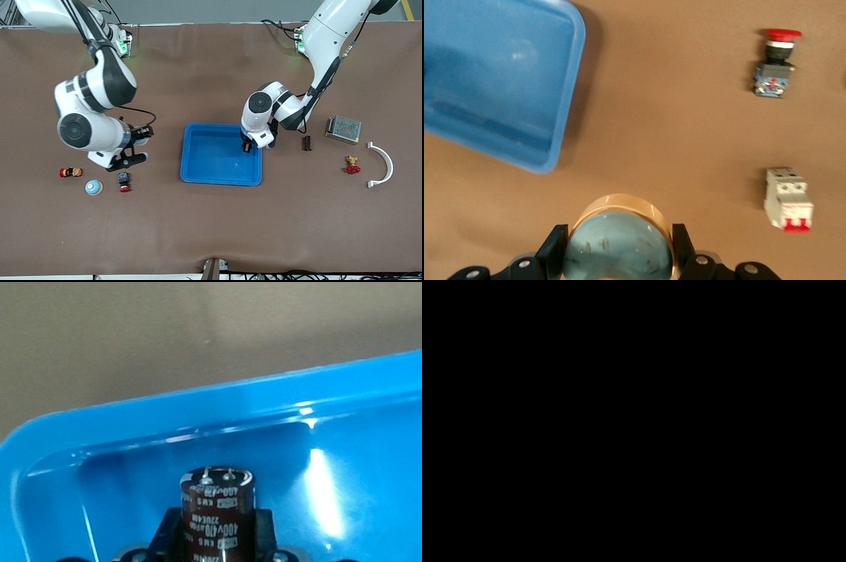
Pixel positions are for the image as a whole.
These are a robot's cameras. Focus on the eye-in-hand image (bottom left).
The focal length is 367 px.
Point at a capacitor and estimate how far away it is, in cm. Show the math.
Pixel: (217, 531)
Opposite edges: (182, 533), (254, 532)
Span in pixels = sqrt((254 - 182)^2 + (533 - 532)^2) = 72 px
Physical span: about 2.7 cm
Distance from the camera = focal length * physical span / span in pixels = 367 * 2.7 / 72 = 13.8 cm
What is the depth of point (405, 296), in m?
0.16
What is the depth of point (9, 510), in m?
0.14
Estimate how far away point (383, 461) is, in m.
0.17
